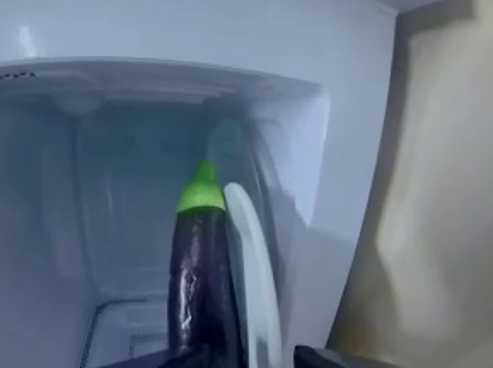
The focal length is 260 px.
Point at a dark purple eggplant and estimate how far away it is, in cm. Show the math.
Location: (200, 278)
Edges: (170, 294), (232, 286)
Apparent span = √((232 - 170)² + (294 - 286)²) = 63 px
Actual span ≈ 3.2 cm
Depth = focal length × actual span / apparent span = 260 × 3.2 / 63 = 13.2 cm
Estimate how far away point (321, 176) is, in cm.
10.2
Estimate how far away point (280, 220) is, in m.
0.13
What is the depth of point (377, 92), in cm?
9.3
